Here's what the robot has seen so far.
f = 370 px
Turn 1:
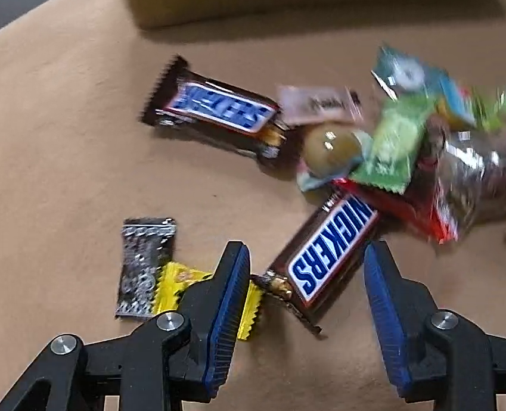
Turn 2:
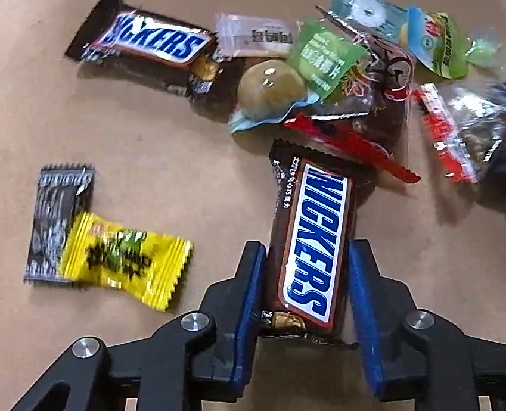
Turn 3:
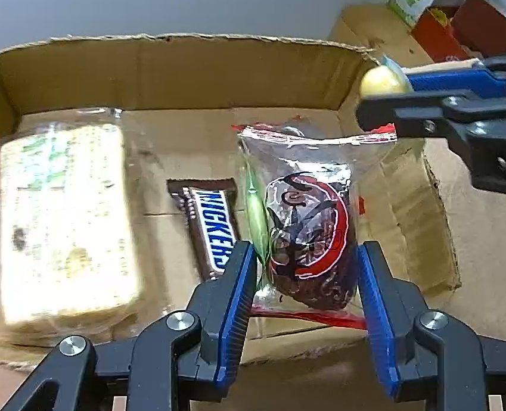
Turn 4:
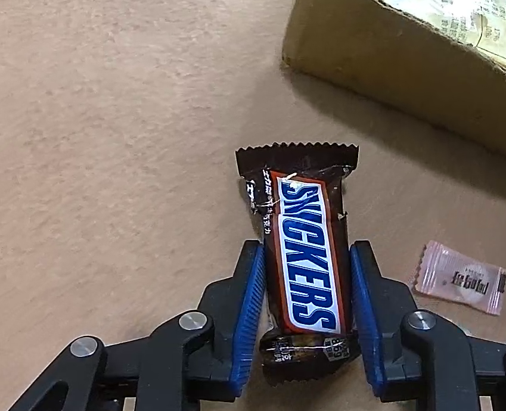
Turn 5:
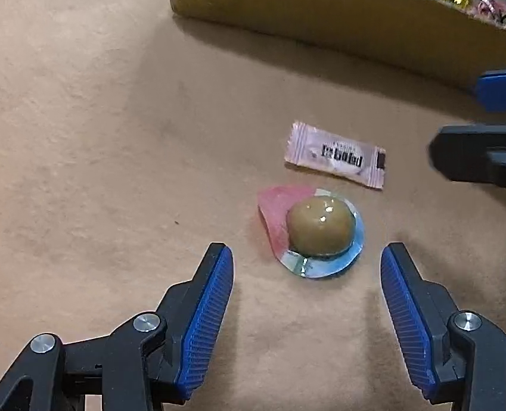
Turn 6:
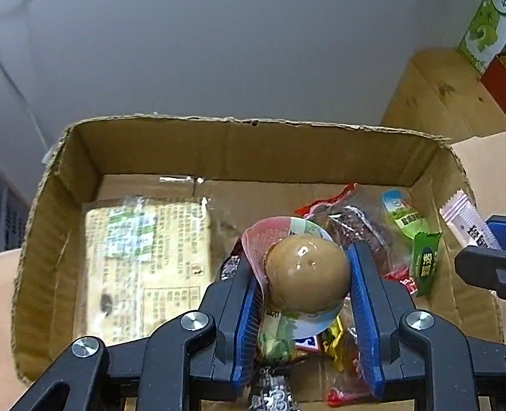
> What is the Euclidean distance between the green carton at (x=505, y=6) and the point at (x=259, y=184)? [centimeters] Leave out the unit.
72
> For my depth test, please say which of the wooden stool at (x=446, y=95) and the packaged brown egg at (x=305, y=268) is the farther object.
wooden stool
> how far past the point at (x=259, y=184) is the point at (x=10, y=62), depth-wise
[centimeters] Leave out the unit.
21
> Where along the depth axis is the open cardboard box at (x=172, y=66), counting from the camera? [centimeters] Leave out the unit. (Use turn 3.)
21
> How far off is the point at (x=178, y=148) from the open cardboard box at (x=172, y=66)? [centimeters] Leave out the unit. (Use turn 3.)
5
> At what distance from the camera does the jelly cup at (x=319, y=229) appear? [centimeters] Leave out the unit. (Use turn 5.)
15
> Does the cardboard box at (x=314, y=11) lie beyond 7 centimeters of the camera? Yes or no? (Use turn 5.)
yes
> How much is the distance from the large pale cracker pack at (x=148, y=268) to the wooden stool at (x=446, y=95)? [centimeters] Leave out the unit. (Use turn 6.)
72
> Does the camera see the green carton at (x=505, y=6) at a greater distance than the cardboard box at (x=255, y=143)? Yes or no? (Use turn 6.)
yes
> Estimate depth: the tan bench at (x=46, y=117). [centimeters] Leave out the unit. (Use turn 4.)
14
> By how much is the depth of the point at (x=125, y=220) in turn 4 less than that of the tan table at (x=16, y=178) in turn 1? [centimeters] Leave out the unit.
5
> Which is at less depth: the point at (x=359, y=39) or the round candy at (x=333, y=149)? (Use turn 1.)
round candy at (x=333, y=149)
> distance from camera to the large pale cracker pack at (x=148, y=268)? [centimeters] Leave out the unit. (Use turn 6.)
20
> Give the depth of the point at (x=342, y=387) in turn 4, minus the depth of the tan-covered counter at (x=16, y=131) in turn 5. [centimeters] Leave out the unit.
-4
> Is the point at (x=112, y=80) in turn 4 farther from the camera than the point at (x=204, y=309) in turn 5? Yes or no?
yes
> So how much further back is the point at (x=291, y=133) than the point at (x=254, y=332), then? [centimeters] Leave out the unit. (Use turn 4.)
6
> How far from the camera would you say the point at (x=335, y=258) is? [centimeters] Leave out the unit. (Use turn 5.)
15
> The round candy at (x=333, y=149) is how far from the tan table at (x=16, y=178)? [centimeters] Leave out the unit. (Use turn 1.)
18
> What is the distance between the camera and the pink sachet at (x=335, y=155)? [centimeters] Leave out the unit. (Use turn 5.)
17
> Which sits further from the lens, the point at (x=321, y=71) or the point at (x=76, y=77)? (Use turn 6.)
point at (x=321, y=71)
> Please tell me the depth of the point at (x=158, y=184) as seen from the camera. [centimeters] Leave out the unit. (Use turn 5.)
16
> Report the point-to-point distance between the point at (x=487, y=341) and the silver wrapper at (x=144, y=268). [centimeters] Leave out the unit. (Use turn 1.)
14
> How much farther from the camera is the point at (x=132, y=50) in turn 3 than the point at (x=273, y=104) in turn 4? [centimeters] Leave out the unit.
5
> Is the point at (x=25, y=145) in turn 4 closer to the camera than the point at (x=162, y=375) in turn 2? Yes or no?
no
